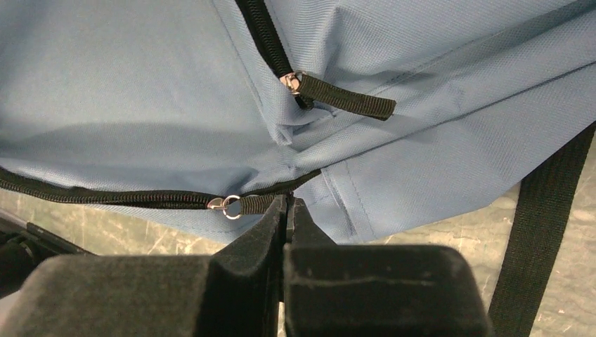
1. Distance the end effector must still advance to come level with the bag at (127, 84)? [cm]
I'd say 9.8 cm.
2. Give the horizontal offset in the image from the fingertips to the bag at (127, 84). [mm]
Estimate: 117 mm left.
